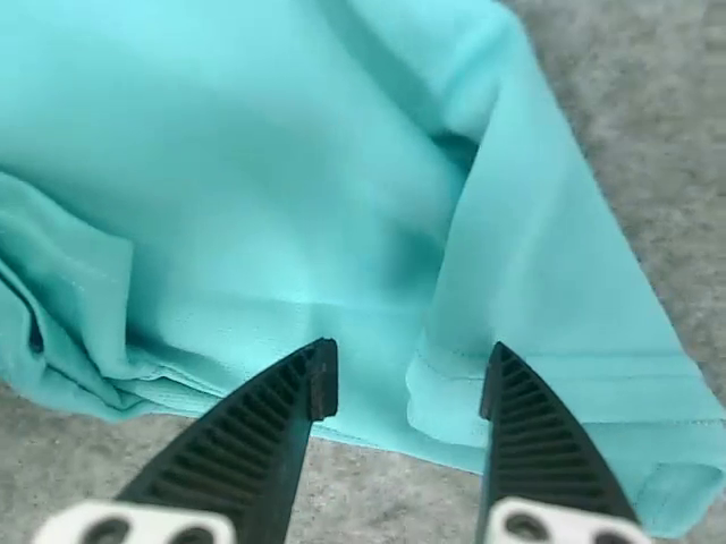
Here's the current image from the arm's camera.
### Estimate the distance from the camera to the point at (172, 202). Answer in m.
0.134 metres.

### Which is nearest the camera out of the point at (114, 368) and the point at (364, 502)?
The point at (114, 368).

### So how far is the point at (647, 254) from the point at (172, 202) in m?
0.133 metres.

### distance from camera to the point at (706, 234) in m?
0.147 metres.

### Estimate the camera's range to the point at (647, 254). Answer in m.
0.149 metres.

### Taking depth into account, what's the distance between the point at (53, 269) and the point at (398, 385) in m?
0.095 metres.

